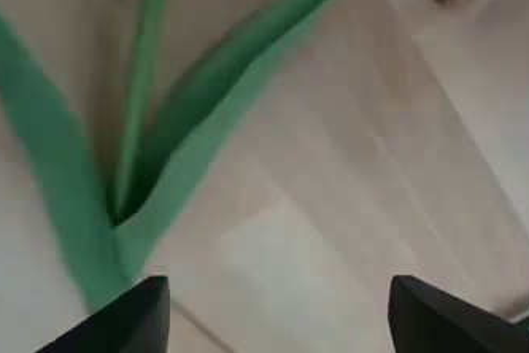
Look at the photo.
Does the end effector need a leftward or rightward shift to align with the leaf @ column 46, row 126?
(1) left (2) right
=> 1
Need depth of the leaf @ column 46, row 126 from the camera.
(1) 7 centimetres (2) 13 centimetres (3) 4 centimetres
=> 2
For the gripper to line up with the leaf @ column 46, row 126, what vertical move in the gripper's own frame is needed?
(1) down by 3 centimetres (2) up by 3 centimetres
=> 2
